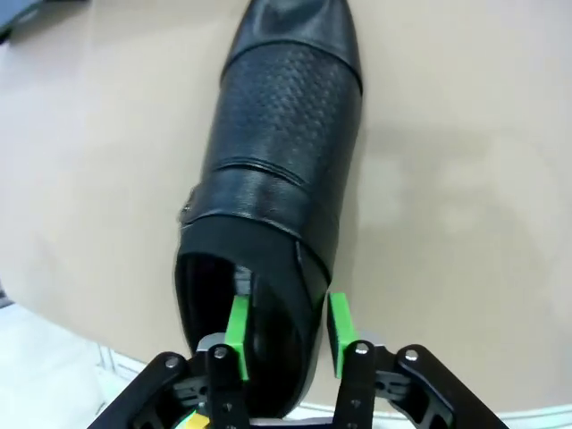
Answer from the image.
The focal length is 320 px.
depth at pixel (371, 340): 109 millimeters
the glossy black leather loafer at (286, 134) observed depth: 141 millimeters
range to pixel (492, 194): 171 millimeters
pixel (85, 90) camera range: 250 millimeters
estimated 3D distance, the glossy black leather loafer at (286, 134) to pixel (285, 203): 32 millimeters
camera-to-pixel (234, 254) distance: 119 millimeters
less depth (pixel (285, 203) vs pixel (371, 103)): pixel (285, 203)
